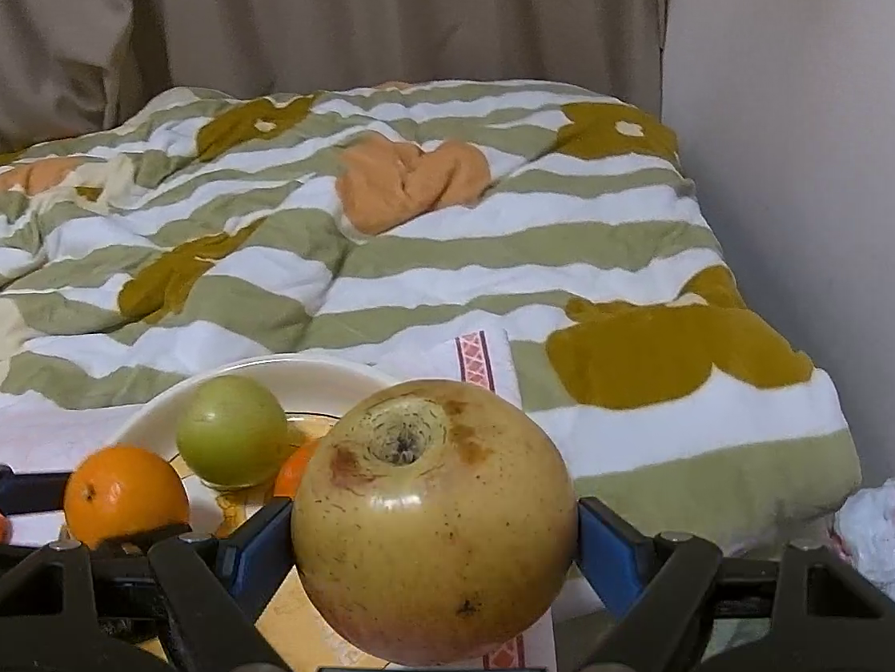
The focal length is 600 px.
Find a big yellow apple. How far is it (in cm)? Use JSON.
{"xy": [433, 506], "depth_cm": 10.7}
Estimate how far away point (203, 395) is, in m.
0.27
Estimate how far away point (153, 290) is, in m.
0.70
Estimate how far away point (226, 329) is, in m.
0.60
